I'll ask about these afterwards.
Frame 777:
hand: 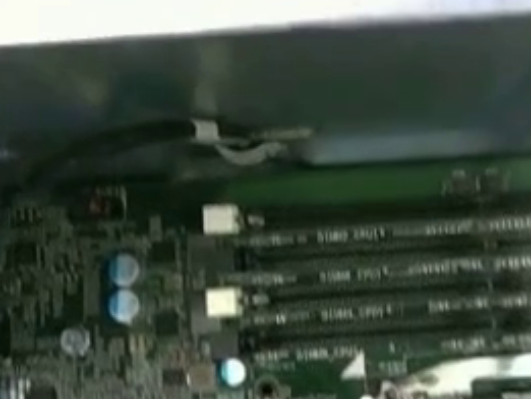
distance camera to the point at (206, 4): 2.8 inches
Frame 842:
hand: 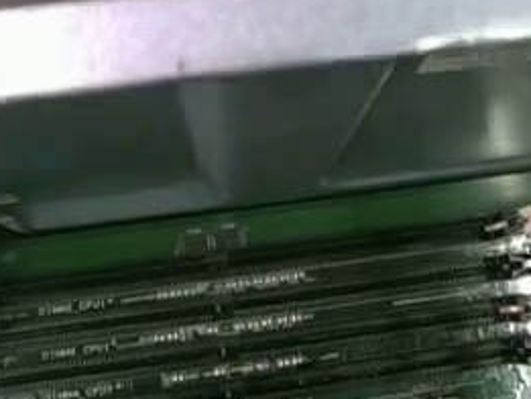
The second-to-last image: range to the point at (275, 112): 6.8 inches
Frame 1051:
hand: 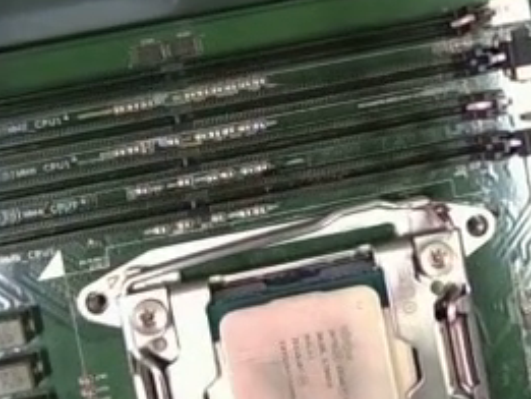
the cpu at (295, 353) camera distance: 7.5 inches
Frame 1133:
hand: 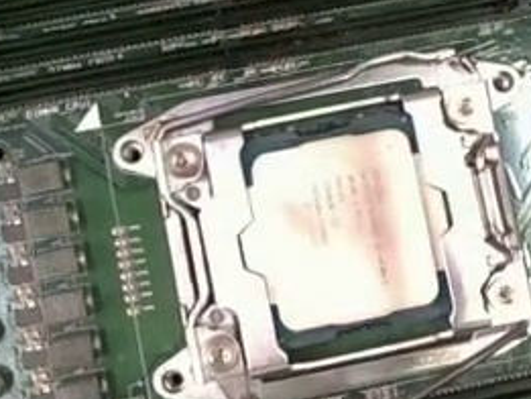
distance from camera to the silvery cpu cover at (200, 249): 7.6 inches
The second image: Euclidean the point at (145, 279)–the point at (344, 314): 2.0 inches
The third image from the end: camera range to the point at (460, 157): 7.2 inches
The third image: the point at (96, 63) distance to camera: 7.5 inches
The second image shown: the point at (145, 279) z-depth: 7.9 inches
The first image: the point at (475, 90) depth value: 6.1 inches
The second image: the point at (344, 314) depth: 7.9 inches
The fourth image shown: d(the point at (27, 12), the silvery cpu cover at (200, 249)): 2.8 inches
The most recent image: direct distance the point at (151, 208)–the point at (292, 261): 1.4 inches
